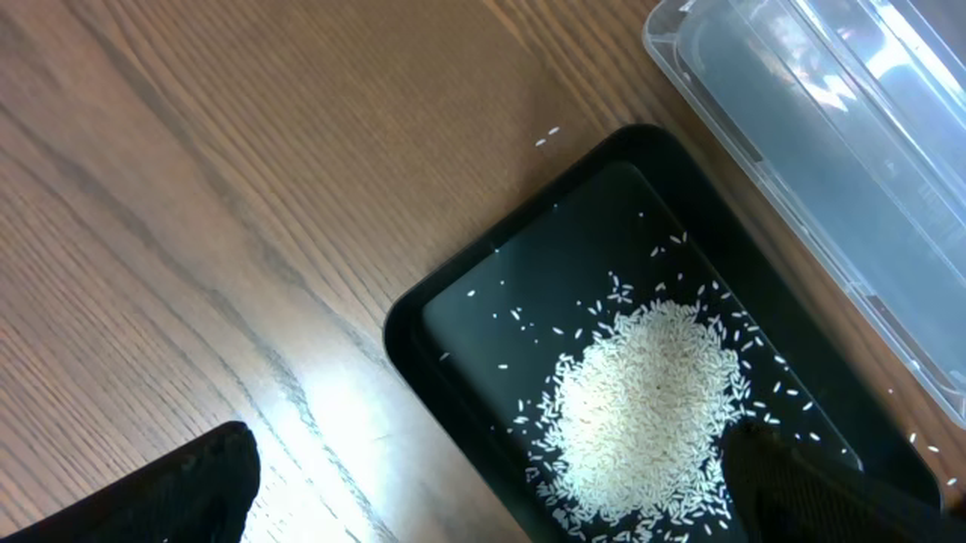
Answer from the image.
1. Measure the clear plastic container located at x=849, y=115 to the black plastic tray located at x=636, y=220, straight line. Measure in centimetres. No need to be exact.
14 centimeters.
